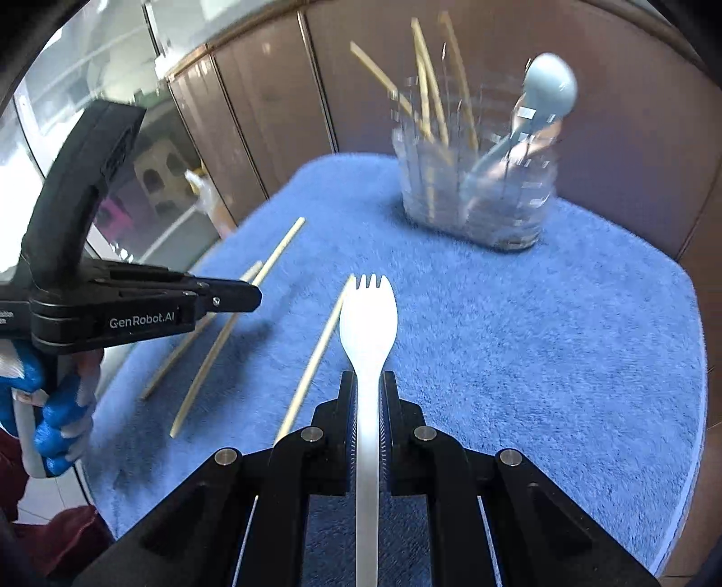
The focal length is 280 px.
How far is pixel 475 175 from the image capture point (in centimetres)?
18.6

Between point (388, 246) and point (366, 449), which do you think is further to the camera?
point (388, 246)

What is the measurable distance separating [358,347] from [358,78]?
0.361 m

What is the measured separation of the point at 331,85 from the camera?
0.304 m

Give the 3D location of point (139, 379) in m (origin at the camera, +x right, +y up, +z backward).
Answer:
(-0.239, -0.075, -0.211)

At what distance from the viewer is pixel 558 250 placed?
22.0cm

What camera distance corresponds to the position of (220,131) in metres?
0.485

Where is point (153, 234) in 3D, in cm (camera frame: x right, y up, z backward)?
(-148.2, 50.8, -145.1)

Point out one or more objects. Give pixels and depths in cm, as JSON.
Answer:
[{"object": "white spork", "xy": [367, 312], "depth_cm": 12.5}]

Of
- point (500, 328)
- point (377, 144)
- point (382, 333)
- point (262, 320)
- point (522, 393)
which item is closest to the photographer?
point (382, 333)

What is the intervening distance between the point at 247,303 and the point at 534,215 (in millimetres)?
227

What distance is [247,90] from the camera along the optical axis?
361mm

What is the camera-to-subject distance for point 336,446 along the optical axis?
0.233 feet

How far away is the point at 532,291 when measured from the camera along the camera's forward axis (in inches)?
7.90

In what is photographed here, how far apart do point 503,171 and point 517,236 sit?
63 millimetres

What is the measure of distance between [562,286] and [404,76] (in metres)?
0.296

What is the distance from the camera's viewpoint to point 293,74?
305 millimetres

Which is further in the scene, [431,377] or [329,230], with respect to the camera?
[329,230]
